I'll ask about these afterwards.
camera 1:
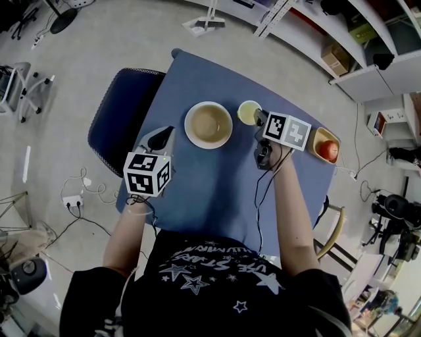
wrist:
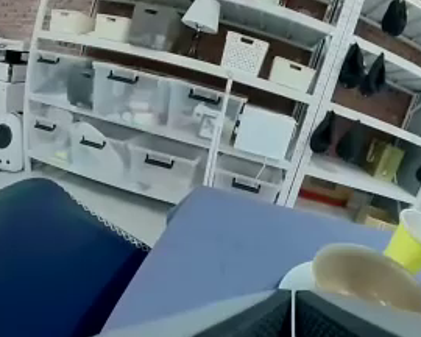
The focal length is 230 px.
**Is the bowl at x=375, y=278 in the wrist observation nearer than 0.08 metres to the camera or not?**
no

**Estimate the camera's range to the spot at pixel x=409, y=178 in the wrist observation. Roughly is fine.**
1.4 metres

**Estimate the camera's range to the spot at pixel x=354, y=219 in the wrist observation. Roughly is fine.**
1.7 metres

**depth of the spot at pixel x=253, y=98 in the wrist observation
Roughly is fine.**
1.8 metres

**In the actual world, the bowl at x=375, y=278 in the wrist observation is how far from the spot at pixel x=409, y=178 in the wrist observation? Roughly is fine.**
1.8 metres

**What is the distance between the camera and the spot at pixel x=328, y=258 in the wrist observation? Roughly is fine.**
0.2 metres

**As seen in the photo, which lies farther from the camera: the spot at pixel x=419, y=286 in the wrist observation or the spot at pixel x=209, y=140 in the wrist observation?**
the spot at pixel x=209, y=140 in the wrist observation

